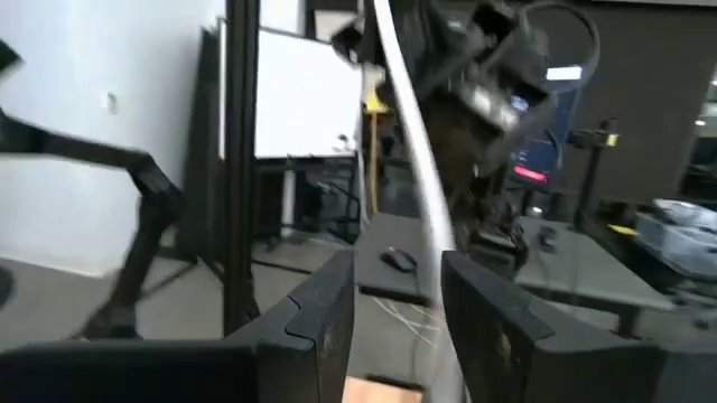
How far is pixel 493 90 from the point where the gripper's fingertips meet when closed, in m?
0.16

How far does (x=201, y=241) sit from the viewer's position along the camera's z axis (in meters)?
2.68

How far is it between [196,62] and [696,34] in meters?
3.74

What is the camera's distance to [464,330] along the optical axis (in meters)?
0.09

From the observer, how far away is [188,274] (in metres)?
2.63

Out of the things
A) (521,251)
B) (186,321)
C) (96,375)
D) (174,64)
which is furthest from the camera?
(174,64)

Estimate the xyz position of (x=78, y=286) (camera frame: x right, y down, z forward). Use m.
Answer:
(-1.839, 0.535, 2.297)

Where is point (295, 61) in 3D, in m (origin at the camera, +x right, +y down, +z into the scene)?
(-0.532, -1.071, 2.730)

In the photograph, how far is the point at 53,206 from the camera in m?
2.38

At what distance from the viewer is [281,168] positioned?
2.87m

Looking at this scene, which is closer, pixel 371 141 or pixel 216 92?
pixel 216 92

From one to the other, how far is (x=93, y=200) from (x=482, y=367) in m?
2.91

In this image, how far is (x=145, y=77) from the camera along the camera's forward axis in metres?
2.52

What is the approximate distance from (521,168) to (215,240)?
2.25m

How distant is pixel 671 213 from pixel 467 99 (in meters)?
2.39

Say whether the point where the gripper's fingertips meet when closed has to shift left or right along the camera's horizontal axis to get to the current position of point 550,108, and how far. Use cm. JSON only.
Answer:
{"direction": "right", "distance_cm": 9.2}

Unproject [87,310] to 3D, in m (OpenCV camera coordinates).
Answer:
(-1.608, 0.626, 2.074)

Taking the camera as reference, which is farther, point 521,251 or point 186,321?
point 186,321

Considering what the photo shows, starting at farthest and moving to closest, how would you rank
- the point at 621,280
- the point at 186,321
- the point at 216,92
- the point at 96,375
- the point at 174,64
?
the point at 174,64 > the point at 216,92 > the point at 186,321 > the point at 621,280 > the point at 96,375

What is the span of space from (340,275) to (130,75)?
2.97m

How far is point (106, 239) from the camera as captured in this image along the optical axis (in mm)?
2473

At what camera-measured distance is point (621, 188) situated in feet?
9.73

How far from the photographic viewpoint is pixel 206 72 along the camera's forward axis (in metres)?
2.49

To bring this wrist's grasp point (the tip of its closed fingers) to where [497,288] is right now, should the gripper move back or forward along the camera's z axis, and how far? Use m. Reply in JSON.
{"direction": "back", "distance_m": 0.030}

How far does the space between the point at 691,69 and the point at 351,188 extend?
2825mm

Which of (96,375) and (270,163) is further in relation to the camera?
(270,163)

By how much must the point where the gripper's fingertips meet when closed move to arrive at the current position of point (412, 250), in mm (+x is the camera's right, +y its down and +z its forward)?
(137, 130, 1025)
